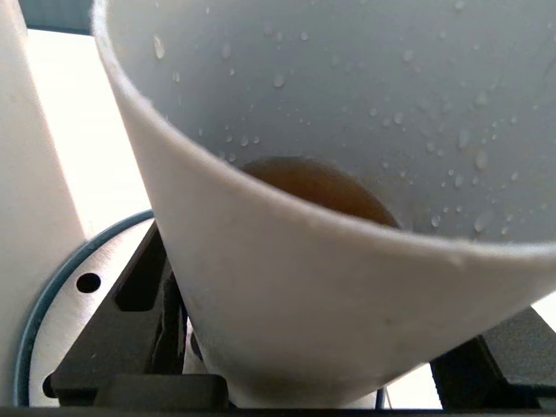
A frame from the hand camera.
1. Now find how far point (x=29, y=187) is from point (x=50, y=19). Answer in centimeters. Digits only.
27.7
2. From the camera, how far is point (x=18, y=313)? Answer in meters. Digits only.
0.119
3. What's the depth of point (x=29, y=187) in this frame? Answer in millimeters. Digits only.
116
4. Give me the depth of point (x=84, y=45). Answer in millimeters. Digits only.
305
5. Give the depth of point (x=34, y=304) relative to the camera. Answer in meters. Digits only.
0.125
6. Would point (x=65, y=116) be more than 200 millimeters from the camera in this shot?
yes
